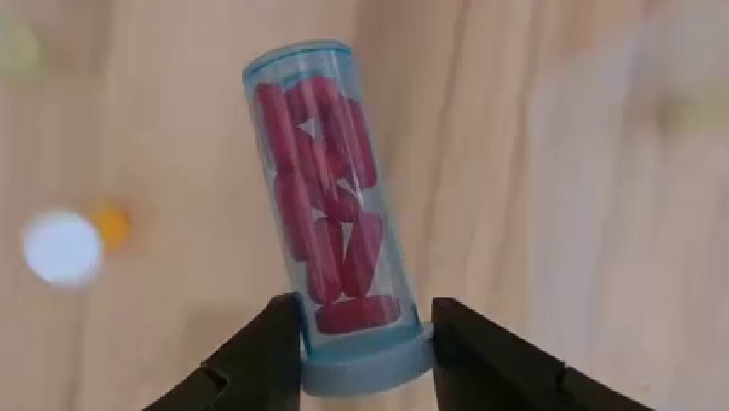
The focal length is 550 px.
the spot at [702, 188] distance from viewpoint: 30.6 cm
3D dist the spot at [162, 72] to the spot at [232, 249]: 8.6 cm
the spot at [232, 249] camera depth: 25.4 cm
